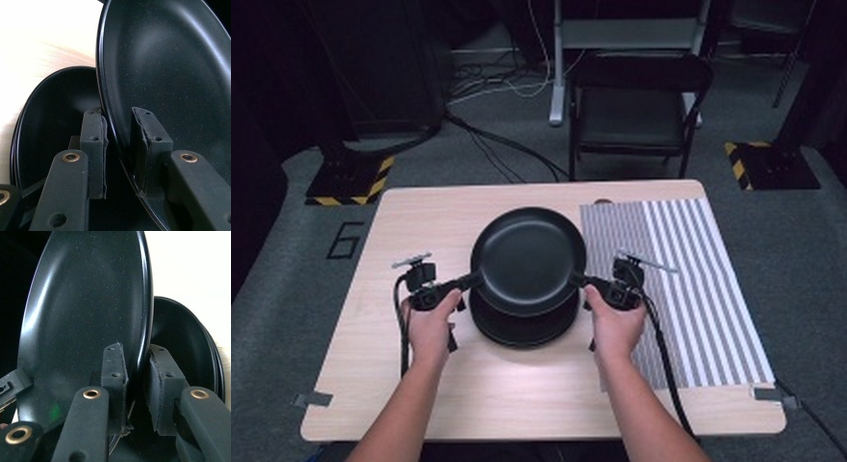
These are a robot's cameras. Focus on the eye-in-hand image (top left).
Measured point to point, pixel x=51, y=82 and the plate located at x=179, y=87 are 11.5 cm apart.
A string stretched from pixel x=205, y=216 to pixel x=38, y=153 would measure 13.2 cm.
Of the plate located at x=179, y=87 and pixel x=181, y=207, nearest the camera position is pixel x=181, y=207.
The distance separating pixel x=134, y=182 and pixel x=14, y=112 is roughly 13.6 cm.
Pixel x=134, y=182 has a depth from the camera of 9.1 cm.
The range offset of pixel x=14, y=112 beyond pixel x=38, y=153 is 2.5 cm.
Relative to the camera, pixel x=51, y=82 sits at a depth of 17.7 cm.
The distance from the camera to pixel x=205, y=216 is 4.9 cm.
